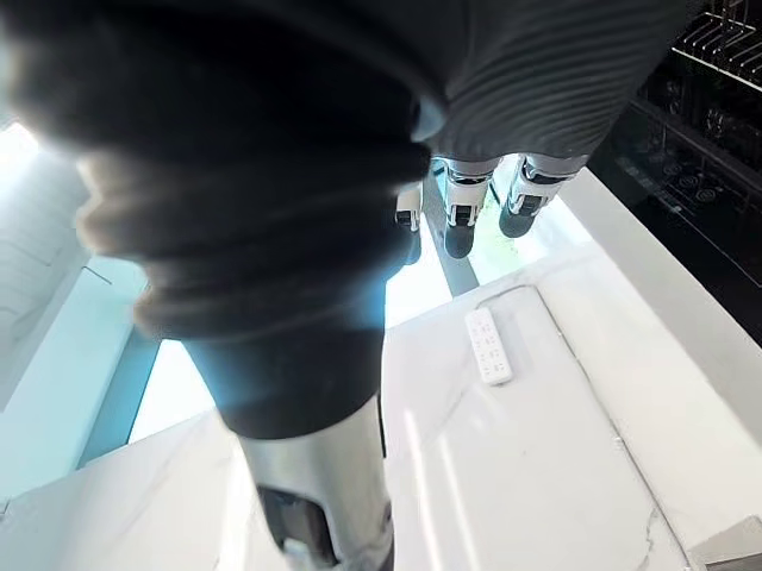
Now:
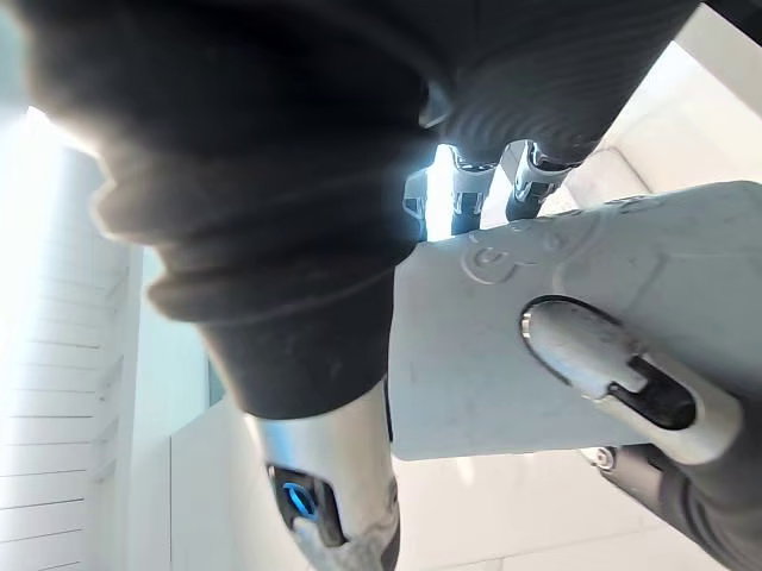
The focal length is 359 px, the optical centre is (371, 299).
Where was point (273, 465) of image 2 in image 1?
on the gripper
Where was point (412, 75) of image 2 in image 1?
on the gripper
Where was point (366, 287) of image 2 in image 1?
on the gripper
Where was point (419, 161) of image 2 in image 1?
on the gripper
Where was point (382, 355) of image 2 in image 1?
on the gripper
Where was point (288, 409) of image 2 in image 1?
on the gripper
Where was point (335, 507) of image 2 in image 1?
moved
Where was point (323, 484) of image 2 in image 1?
moved
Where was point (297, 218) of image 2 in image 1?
on the gripper
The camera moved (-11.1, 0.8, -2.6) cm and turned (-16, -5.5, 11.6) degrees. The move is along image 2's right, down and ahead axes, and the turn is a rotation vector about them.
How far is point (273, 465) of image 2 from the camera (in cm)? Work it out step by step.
Same point in image 1: it moves with the camera, so can't triangulate
Estimated depth ≈ 7.5 cm
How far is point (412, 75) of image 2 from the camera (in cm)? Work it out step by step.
Same point in image 1: it moves with the camera, so can't triangulate
Estimated depth ≈ 6.5 cm
